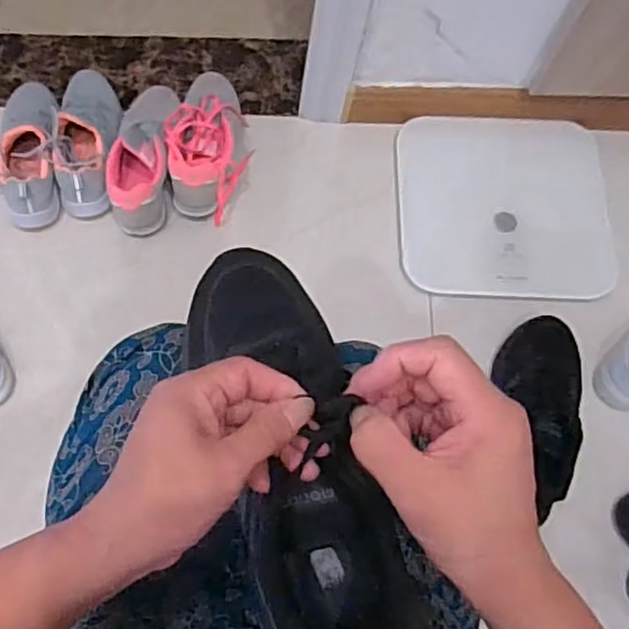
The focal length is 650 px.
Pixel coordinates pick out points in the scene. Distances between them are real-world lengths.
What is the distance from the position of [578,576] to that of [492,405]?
68.1cm

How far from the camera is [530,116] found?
1052 mm

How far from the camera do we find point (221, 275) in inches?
16.88

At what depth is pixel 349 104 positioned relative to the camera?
1.042 meters

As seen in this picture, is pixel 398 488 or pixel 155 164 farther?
pixel 155 164

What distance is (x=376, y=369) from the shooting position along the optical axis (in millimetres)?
321

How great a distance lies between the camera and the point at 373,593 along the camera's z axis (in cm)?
44.7

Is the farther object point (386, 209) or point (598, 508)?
point (386, 209)

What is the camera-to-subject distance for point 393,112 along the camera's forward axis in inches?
41.44

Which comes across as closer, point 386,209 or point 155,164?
point 155,164

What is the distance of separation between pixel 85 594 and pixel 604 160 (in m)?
1.054

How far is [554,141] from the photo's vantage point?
1049mm

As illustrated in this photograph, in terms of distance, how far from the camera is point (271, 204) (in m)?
1.025

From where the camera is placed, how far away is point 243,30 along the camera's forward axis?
3.690ft

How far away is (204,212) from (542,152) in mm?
507

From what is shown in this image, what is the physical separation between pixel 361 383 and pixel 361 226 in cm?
71.9

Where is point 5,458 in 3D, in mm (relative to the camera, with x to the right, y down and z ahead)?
(-415, 193, 809)

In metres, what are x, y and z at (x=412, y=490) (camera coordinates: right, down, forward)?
(0.041, 0.080, 0.301)

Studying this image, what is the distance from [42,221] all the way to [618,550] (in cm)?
88.7

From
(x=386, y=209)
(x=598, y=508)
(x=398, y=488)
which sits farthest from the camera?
(x=386, y=209)

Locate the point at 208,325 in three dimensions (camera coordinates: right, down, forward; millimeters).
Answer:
(-72, 8, 421)

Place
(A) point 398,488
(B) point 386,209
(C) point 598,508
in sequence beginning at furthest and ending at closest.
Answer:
(B) point 386,209 → (C) point 598,508 → (A) point 398,488

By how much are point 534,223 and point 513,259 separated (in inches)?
2.43
